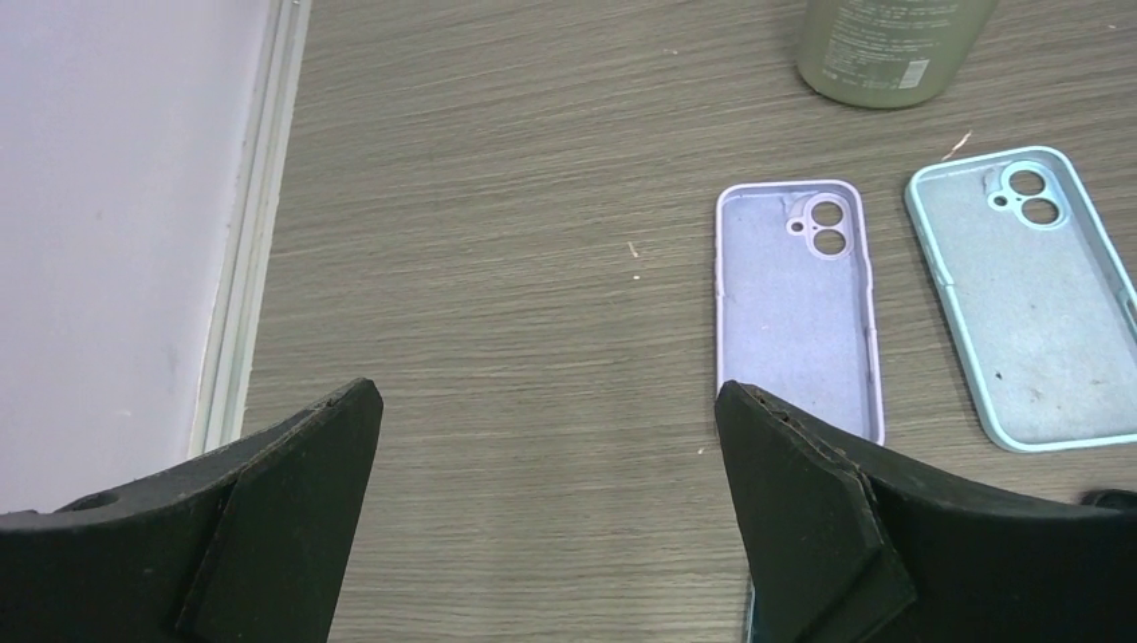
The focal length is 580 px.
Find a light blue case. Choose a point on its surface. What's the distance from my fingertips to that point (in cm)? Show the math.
Where the fingertips would meet: at (556, 394), depth: about 14.9 cm
Light blue case: at (1031, 280), depth: about 28.2 cm
Forward = object depth - fingertip depth = 28.2 - 14.9 = 13.3 cm
Right of the fingertips: about 23.1 cm
Down from the fingertips: about -3.9 cm
Straight-line distance = sqrt(forward^2 + right^2 + down^2) = sqrt(13.3^2 + 23.1^2 + (-3.9)^2) = 26.9 cm
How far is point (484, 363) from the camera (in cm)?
32.9
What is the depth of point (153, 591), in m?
0.064
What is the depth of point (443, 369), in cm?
33.3
